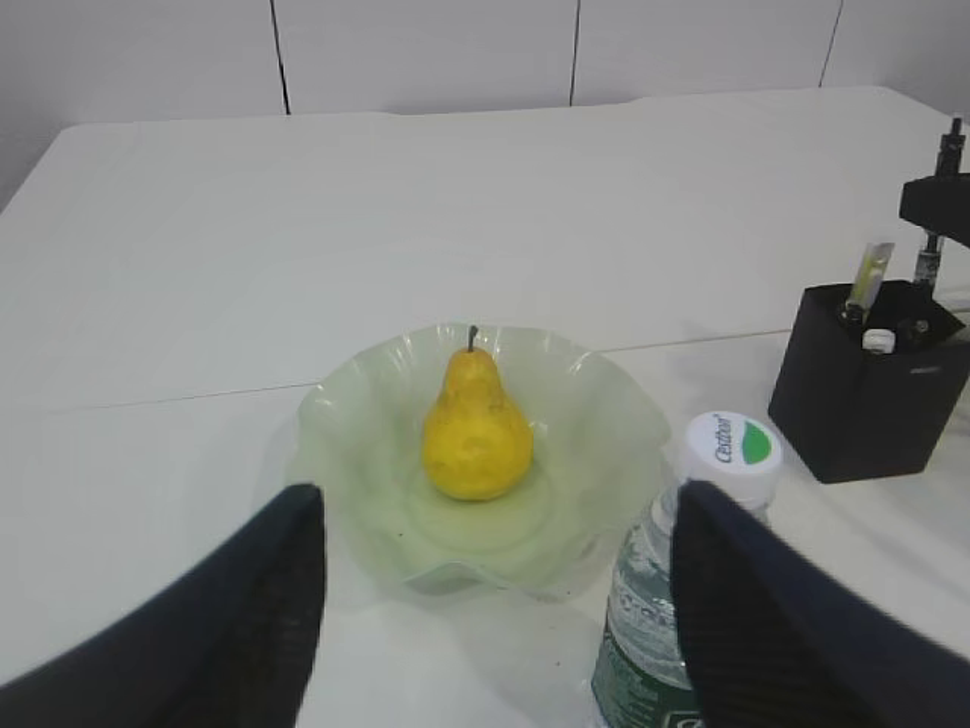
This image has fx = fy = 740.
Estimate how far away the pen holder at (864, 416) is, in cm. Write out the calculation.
Real size ≈ 13.5 cm
Edge pixels: (840, 480), (902, 280)
Apparent size = √((902 - 840)² + (480 - 280)²) = 209 px
Distance from the camera = focal length × real size / apparent size = 740 × 13.5 / 209 = 47.8 cm
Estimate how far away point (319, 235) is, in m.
0.741
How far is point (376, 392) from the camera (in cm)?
47.7
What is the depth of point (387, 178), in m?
0.859
